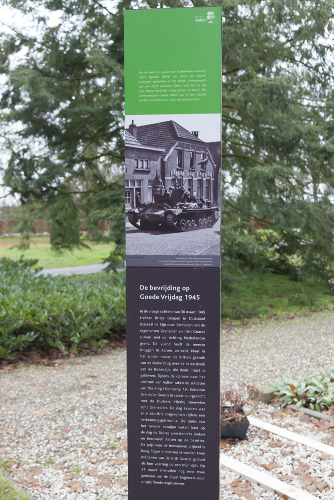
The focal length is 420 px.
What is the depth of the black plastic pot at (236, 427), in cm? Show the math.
Opposite edges: (220, 427), (248, 427)
Actual size ≈ 20.8 cm
Size in pixels = 248 − 220 = 28 px
Depth = focal length × actual size / size in pixels = 420 × 20.8 / 28 = 312.0 cm
